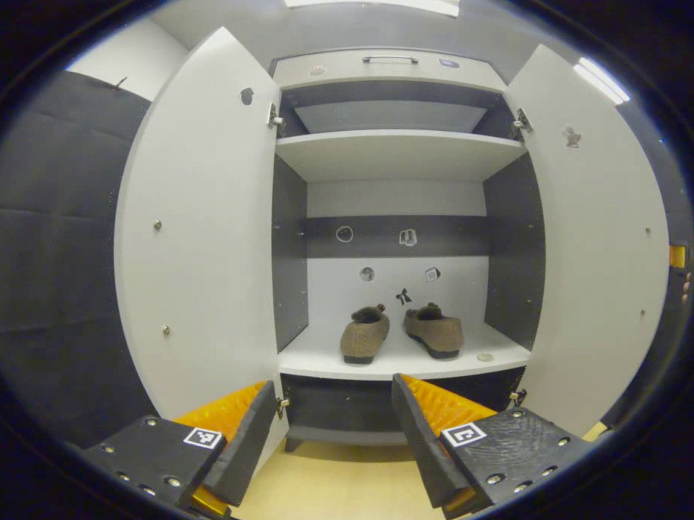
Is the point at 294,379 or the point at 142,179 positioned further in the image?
the point at 294,379

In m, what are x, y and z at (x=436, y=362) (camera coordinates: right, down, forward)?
(0.166, 0.210, 0.384)

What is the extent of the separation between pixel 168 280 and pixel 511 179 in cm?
63.1

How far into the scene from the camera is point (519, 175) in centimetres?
38.8

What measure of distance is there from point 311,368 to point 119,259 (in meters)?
0.375

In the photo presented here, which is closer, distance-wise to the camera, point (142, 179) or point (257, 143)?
point (142, 179)

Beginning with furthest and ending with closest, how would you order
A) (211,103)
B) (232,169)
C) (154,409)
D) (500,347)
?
(500,347)
(232,169)
(211,103)
(154,409)

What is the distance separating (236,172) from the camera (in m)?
0.270

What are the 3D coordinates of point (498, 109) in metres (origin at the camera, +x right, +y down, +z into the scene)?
(0.337, -0.361, 0.339)

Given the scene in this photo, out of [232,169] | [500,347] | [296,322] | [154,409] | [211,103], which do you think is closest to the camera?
[154,409]

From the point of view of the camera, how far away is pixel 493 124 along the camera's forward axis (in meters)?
0.387

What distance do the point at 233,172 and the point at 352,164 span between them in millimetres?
320

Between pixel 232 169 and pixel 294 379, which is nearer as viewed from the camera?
pixel 232 169

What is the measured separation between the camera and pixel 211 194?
22.6cm

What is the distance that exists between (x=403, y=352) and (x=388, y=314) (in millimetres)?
189

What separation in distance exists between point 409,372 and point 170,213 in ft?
1.379

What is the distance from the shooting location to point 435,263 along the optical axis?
0.621 metres

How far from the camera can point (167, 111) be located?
0.134 metres

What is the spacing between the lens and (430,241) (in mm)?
622

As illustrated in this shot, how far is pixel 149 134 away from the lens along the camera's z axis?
0.405 ft

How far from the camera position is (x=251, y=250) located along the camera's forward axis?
0.318 m

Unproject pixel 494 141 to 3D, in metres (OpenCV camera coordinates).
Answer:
(0.287, -0.253, 0.343)

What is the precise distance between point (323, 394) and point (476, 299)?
19.53 inches
